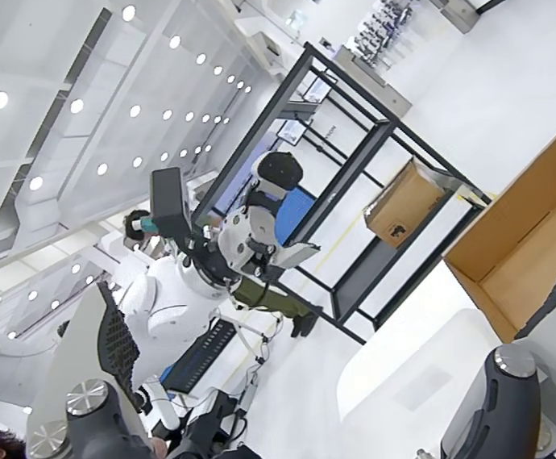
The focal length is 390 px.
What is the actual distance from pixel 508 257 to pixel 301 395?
227.5 centimetres

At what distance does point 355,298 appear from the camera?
1.53 m

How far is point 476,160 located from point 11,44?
3971mm

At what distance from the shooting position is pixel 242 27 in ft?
18.51

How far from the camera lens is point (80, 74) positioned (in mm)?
4534

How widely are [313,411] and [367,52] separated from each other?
463.0cm

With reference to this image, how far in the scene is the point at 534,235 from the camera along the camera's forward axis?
0.45 metres

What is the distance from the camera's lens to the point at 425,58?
15.718 ft

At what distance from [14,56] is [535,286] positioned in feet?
15.05

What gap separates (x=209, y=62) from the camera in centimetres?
610.7

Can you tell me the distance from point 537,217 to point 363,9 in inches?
222.11

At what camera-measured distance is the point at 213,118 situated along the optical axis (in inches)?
245.05

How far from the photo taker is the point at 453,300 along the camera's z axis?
1.711ft

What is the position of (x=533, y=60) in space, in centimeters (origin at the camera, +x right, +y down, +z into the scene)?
(161.1, -108.7, 232.9)

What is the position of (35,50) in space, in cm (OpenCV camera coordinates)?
(-226.9, -163.0, 394.0)

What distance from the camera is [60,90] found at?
14.887 feet

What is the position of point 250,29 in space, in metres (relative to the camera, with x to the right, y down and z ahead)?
(-0.450, -2.730, 5.659)

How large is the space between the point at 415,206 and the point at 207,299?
1.13 metres
